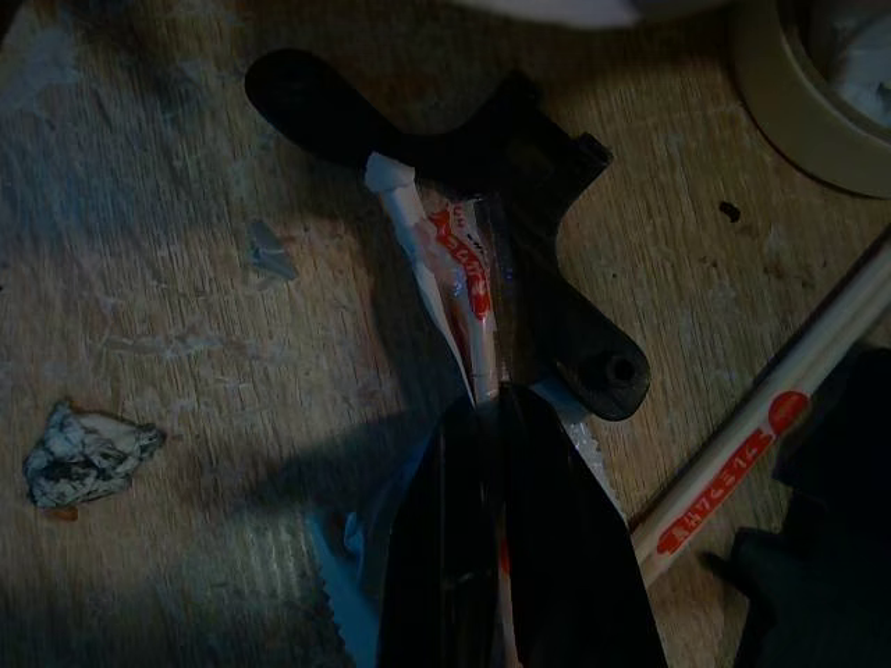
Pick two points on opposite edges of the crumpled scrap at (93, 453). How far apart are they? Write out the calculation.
Actual span ≈ 2.3 cm
Endpoints: (80, 504), (104, 412)
Apparent span = sqrt((104 - 80)^2 + (504 - 412)^2) = 95 px
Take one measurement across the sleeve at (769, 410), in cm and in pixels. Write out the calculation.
Actual span ≈ 1.4 cm
Endpoints: (750, 394), (791, 429)
Apparent span = sqrt((791 - 750)^2 + (429 - 394)^2) = 54 px
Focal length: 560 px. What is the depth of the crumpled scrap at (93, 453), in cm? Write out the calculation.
Distance = focal length * actual span / apparent span = 560 * 2.3 / 95 = 13.6 cm
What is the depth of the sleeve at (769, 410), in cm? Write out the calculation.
Distance = focal length * actual span / apparent span = 560 * 1.4 / 54 = 14.5 cm
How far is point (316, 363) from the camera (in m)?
0.147
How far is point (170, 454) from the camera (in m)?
0.144
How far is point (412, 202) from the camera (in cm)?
10.8
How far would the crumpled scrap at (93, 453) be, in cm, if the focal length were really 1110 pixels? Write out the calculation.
Distance = focal length * actual span / apparent span = 1110 * 2.3 / 95 = 26.9 cm
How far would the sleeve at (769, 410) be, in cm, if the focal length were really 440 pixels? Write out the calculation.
Distance = focal length * actual span / apparent span = 440 * 1.4 / 54 = 11.4 cm
